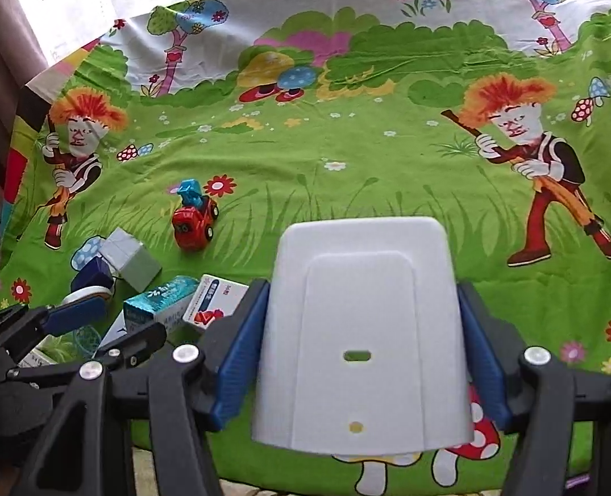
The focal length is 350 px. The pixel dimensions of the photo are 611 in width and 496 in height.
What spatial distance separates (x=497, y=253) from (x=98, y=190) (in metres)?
0.462

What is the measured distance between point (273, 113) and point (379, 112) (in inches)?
5.41

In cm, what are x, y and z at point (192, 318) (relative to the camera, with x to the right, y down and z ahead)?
(-7.9, 5.0, 23.4)

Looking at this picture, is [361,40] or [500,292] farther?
[361,40]

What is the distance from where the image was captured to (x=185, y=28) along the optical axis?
482 mm

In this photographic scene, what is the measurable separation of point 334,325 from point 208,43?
0.533 meters

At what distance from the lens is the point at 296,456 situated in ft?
0.667

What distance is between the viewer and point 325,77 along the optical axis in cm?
43.1

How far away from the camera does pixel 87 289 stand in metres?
0.258

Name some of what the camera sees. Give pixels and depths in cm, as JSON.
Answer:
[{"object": "green cartoon cloth", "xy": [415, 182], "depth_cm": 30.9}]

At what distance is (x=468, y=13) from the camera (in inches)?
14.62

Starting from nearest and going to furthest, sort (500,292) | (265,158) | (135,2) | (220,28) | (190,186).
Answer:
1. (500,292)
2. (190,186)
3. (265,158)
4. (220,28)
5. (135,2)

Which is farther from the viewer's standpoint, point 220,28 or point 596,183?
point 220,28

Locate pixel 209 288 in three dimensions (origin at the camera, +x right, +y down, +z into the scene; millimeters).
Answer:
(-69, 30, 245)

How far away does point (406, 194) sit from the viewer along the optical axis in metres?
0.304

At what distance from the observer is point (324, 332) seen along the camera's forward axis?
0.318 feet

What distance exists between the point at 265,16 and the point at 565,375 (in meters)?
0.571

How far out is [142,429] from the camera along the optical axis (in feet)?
0.753
